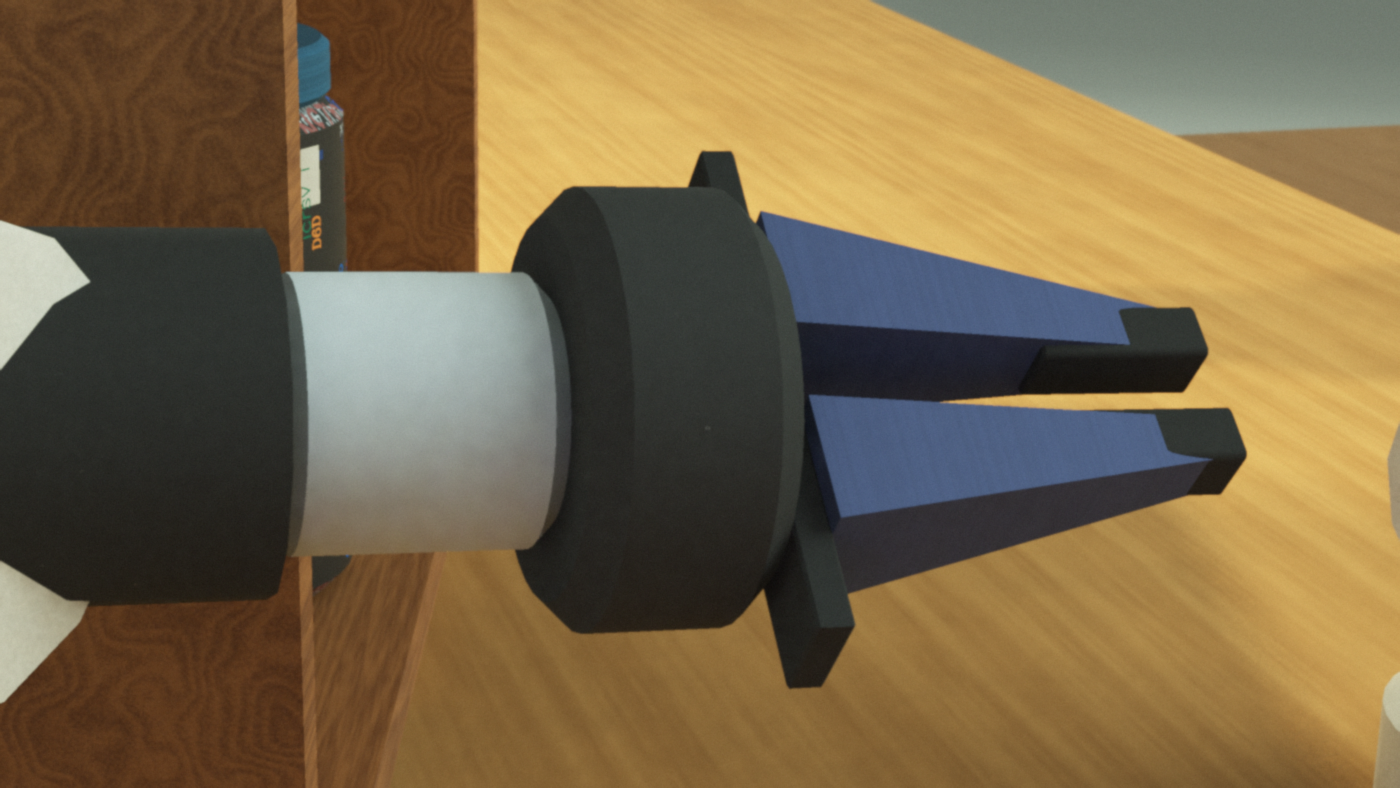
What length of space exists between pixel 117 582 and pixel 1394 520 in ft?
1.04

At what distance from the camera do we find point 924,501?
37.9 cm

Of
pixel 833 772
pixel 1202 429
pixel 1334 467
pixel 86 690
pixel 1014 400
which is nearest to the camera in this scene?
pixel 1202 429

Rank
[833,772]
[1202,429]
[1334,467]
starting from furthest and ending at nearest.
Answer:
1. [1334,467]
2. [833,772]
3. [1202,429]

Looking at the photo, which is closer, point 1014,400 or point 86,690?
point 86,690

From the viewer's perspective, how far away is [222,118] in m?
0.42

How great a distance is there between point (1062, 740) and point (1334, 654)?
0.326 feet

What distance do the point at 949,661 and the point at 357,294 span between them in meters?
0.35

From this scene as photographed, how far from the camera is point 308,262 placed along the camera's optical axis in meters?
0.64

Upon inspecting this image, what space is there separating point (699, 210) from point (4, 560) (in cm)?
11.0

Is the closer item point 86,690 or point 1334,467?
point 86,690

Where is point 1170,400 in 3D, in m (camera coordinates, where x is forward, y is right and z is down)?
(0.906, 0.166, 0.002)

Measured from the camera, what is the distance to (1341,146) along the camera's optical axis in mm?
5645

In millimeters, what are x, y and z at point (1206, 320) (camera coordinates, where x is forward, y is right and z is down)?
(1006, 199, -29)

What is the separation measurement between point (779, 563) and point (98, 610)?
0.449 feet

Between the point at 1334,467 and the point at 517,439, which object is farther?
the point at 1334,467

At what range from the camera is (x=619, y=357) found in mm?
357

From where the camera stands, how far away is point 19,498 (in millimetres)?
339

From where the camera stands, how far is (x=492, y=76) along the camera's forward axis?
1466mm

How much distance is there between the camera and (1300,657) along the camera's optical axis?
0.69 metres

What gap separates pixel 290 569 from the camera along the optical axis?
44.7cm

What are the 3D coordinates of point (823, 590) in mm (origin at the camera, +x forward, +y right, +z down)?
(368, 18, 28)

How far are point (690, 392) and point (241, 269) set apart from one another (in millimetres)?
65
